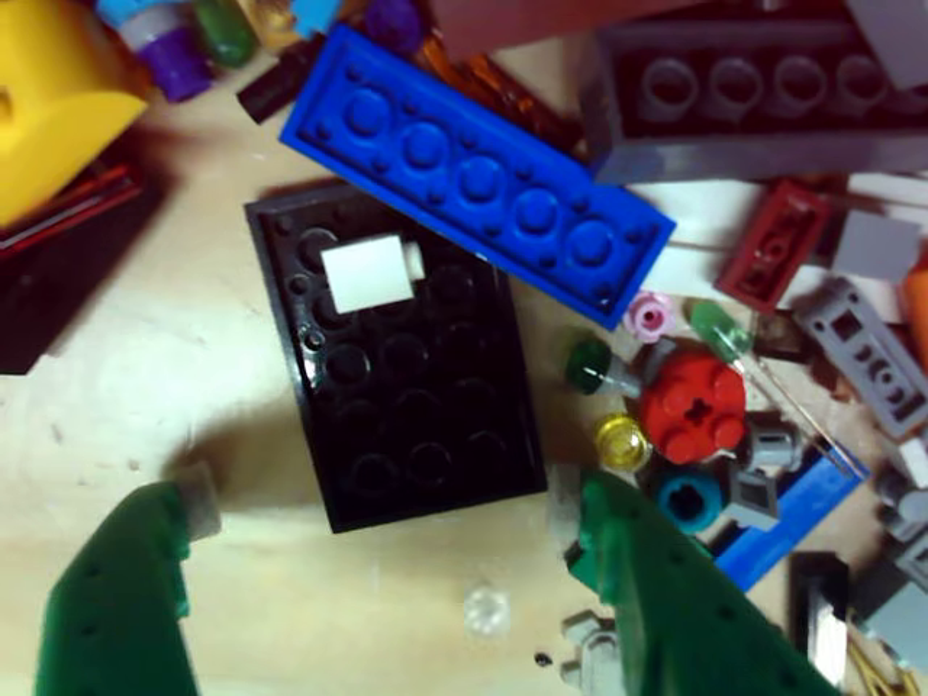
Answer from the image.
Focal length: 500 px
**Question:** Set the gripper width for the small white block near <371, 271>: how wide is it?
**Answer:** 0.5 inches.

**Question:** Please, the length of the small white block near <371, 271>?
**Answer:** 0.7 inches.

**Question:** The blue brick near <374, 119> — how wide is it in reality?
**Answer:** 0.9 inches.

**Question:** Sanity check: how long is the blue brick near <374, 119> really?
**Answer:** 2.6 inches.

